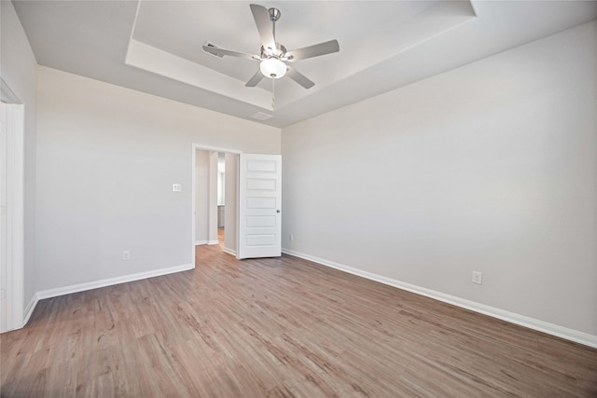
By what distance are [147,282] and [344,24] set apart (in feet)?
13.4

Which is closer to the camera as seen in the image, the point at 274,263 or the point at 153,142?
the point at 153,142

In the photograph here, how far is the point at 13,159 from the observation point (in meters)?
2.09

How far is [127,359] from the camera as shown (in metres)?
1.79

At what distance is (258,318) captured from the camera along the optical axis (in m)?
2.41

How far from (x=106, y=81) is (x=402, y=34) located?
3.71m

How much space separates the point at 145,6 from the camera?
7.35 ft

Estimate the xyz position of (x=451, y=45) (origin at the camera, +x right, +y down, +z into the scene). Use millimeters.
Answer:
(1505, -1519, 2340)

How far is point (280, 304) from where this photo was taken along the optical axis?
2.74 m

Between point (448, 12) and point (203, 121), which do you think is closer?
point (448, 12)

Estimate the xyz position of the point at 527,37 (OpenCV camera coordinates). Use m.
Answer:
(2.16, -1.52, 2.23)

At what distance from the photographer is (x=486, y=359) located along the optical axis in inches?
72.4

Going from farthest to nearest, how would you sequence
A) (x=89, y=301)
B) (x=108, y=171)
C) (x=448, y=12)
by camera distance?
(x=108, y=171), (x=89, y=301), (x=448, y=12)

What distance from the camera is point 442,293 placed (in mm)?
2848

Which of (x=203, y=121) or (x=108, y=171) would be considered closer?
(x=108, y=171)

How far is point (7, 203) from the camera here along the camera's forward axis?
81.5 inches

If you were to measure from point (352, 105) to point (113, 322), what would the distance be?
4.12m

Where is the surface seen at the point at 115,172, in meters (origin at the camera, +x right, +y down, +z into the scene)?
(-2.53, -0.36, 3.27)

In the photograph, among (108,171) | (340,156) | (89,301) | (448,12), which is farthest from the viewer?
(340,156)

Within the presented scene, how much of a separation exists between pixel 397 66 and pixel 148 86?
3.26 metres

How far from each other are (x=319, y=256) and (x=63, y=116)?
4.18 metres

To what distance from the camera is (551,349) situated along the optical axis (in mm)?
1949

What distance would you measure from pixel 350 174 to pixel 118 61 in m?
3.37
